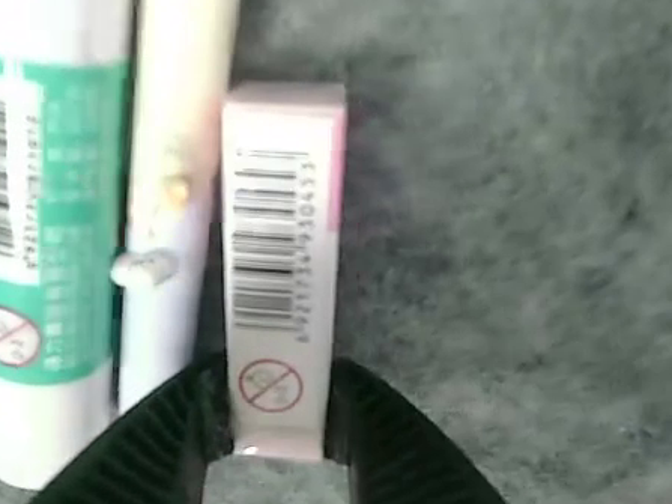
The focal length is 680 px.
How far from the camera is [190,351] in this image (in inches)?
4.33

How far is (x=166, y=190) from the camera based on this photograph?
9.4 cm

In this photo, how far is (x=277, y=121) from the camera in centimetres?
8.6

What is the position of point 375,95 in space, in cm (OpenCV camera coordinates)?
(0.6, -2.3, 10.0)

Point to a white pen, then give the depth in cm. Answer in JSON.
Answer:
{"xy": [176, 136], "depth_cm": 9.2}

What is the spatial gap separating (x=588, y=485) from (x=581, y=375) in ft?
0.09

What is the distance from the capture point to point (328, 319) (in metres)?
0.10

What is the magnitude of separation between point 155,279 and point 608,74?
0.233ft

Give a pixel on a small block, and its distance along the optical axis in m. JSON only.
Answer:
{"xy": [284, 241], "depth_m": 0.093}

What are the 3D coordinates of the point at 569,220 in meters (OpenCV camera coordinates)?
(0.037, -0.005, 0.108)

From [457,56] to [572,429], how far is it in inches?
2.82

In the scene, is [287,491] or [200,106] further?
[287,491]

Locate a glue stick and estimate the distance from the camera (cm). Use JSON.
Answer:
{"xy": [42, 197], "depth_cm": 8.9}

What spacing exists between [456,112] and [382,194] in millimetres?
17

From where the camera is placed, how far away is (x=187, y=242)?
0.10m

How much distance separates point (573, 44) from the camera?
0.10 meters

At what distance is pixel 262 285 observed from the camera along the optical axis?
0.10 metres

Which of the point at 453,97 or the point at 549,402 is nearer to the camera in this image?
the point at 453,97

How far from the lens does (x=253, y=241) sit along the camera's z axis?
9.3cm

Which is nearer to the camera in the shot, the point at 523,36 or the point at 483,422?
the point at 523,36
